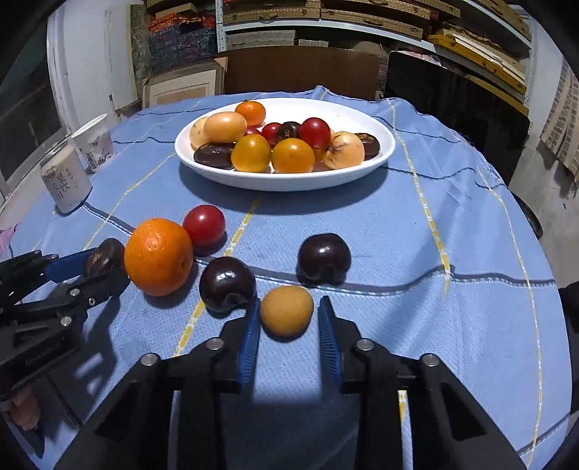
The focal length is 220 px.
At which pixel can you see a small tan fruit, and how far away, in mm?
[286, 310], 106 mm

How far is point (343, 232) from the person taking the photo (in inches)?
6.62

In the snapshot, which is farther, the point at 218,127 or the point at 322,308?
the point at 218,127

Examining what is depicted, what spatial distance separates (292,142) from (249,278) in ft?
0.392

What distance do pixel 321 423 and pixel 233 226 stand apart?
14.8cm

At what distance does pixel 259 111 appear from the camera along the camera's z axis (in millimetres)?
267

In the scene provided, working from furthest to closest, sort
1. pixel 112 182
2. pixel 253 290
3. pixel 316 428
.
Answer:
pixel 112 182
pixel 253 290
pixel 316 428

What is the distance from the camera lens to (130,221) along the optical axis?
17.3cm

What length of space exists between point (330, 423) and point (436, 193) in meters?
0.238

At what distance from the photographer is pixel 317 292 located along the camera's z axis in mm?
136

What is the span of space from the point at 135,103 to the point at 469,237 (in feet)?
5.888

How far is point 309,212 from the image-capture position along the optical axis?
0.596 feet

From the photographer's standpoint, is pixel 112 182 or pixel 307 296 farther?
pixel 112 182

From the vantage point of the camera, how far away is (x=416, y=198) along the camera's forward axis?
199 millimetres

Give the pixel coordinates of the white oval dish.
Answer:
(384, 152)

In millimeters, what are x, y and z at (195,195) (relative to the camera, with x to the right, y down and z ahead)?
(-91, -48, 195)

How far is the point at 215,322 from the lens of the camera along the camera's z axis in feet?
0.401

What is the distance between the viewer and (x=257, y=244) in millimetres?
160

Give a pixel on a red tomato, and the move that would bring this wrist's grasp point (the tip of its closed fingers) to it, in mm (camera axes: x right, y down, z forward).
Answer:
(204, 225), offset (-58, -50, 9)

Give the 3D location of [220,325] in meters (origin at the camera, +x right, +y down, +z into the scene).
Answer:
(-0.042, 0.047, 0.121)
